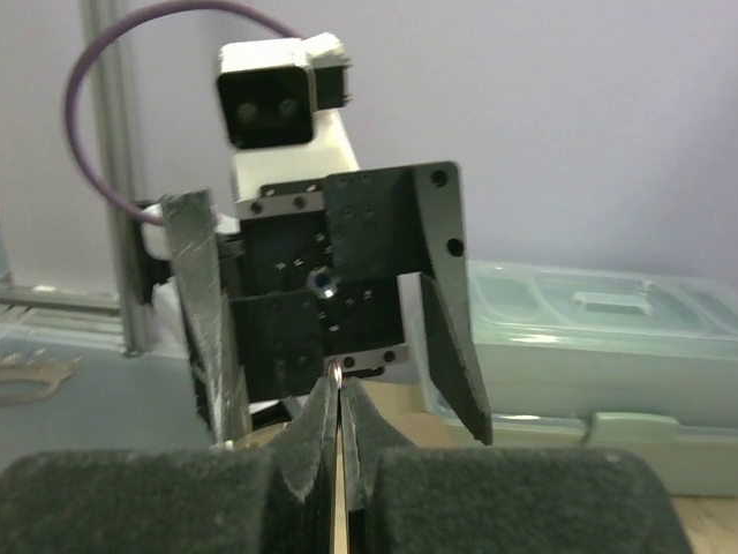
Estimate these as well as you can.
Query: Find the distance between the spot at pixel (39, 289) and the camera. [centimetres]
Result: 91.0 cm from the camera.
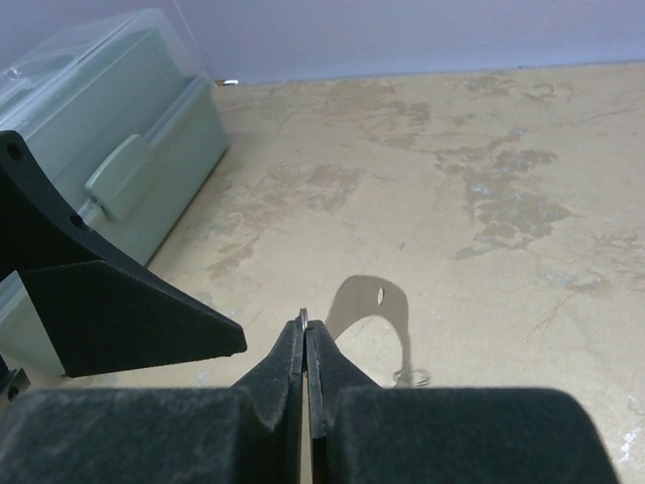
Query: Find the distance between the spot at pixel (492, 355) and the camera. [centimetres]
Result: 34.6 cm from the camera.
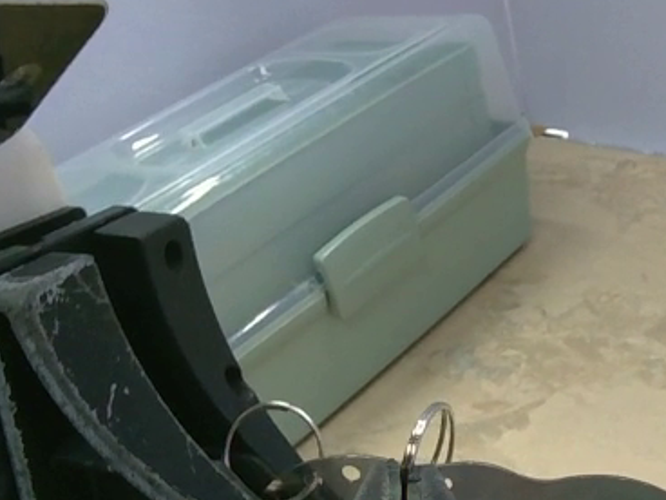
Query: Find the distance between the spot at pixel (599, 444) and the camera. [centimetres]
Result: 49.1 cm from the camera.
